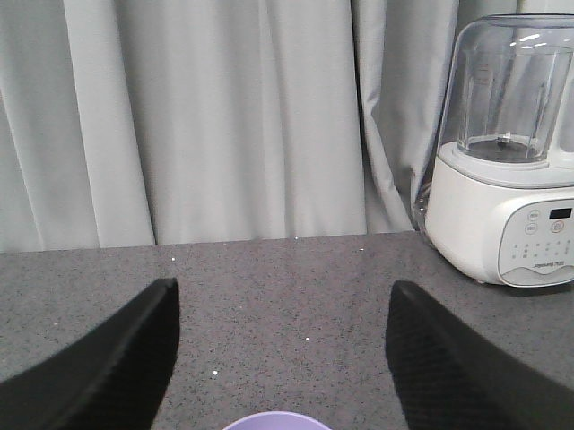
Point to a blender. (501, 180)
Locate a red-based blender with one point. red-based blender not visible
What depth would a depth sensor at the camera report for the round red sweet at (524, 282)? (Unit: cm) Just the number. no round red sweet in view
